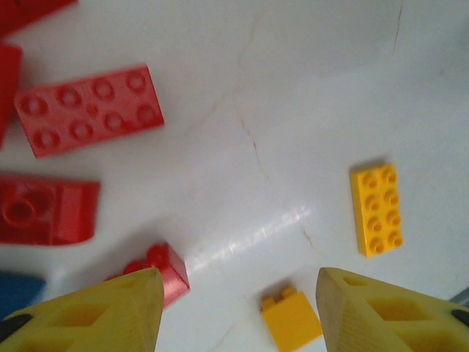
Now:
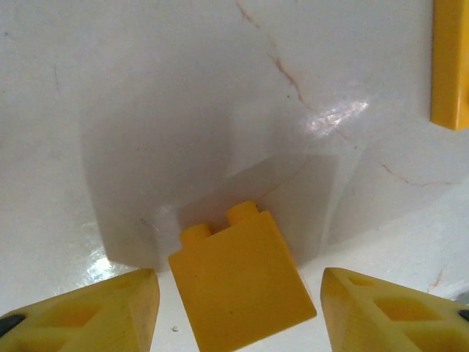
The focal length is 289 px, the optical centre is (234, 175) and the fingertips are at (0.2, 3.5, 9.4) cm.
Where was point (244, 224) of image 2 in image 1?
[292, 298]
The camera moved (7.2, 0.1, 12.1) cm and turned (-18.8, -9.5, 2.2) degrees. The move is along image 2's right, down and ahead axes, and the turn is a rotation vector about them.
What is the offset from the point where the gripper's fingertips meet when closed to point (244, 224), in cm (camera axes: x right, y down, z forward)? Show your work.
Match in image 1: (292, 298)
Lens distortion: small
With the camera's turn undone = (292, 298) rotated by (18.8, 9.5, -2.2) degrees = (340, 196)
Shift in x = 340 − 244 = 96 px
Pixels from centre = 340 − 234 = 106 px
Depth = (focal length × move right − pixels from centre × move ahead) / shift = (289 × 7.2 − 106 × 12.1) / 96 = (2080.8 − 1282.6) / 96 = 798.2 / 96 = 8.3 cm
Right of the camera = (x − centre x) × depth / focal length = (244 − 234) × 8.3 / 289 = 0.3 cm
Down from the camera = (y − centre y) × depth / focal length = (224 − 175) × 8.3 / 289 = 1.4 cm
Offset = (right, down, depth) − fingertips = (0.3, 1.4, 8.3) − (0.2, 3.5, 9.4) = (0.1, -2.1, -1.1) cm
Between the fingers? no
